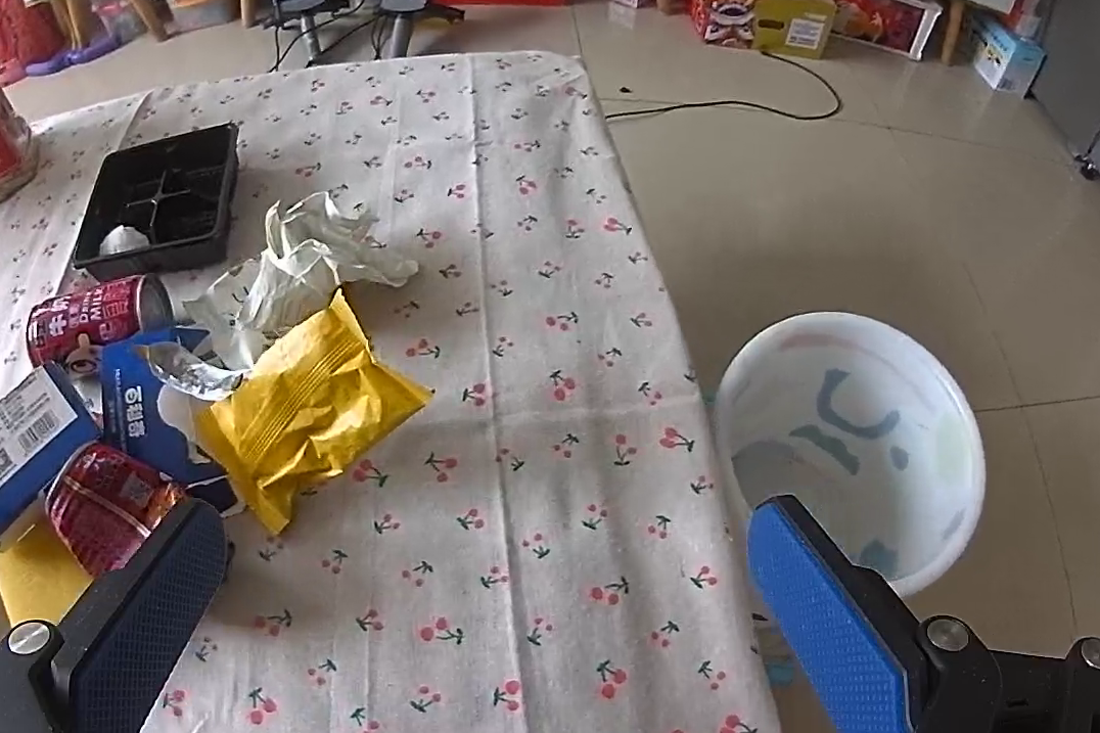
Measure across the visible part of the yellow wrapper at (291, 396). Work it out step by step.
Physical size ≈ 6.0 cm
Edge pixels: (259, 359), (352, 464)
Apparent size = √((352 − 259)² + (464 − 359)²) = 140 px
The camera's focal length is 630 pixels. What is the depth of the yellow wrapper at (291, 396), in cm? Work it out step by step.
Depth = focal length × physical size / apparent size = 630 × 6.0 / 140 = 27.0 cm
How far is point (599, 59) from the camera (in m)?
1.066
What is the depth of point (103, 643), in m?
0.064
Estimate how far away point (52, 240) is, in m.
0.396
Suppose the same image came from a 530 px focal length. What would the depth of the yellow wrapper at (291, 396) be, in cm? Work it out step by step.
Depth = focal length × physical size / apparent size = 530 × 6.0 / 140 = 22.7 cm
